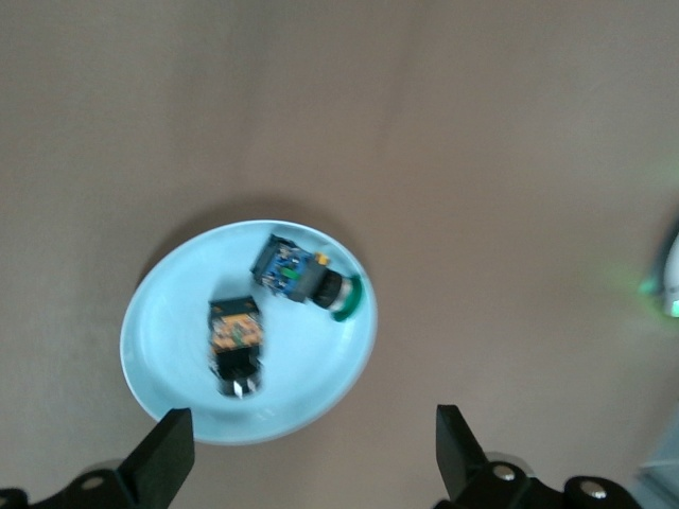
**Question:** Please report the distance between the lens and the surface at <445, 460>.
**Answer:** About 13.5 centimeters from the camera.

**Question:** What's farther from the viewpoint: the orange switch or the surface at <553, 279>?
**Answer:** The surface at <553, 279> is further away.

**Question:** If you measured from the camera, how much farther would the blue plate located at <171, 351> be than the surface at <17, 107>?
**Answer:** Something like 7.9 centimeters.

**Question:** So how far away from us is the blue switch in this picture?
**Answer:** Somewhere near 27.9 centimeters.

